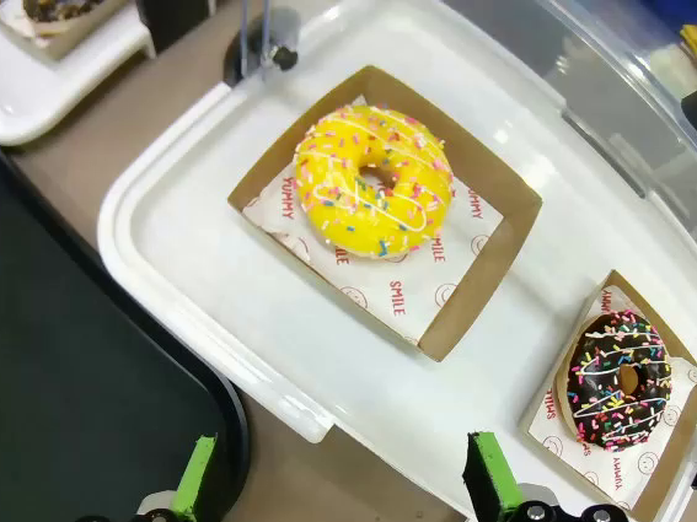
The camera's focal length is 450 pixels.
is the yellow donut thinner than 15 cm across yes
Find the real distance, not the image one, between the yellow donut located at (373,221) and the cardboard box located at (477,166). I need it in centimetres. 9.0 cm
